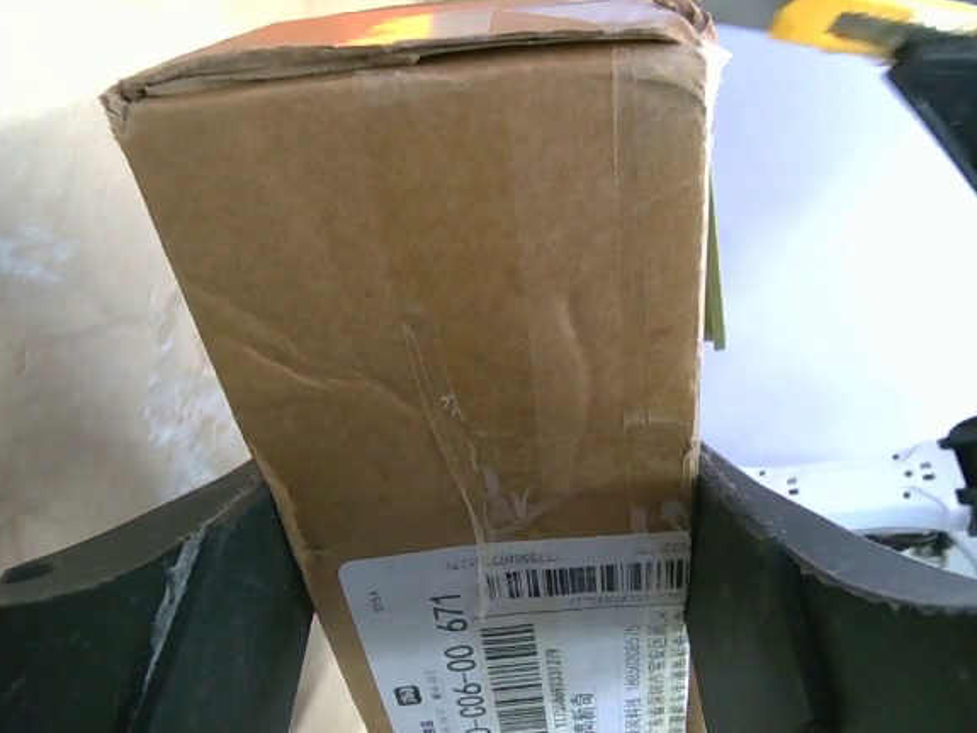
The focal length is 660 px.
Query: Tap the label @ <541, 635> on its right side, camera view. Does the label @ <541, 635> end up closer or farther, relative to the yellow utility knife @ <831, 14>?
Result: Farther
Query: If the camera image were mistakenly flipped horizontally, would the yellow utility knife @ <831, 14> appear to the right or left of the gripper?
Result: Left
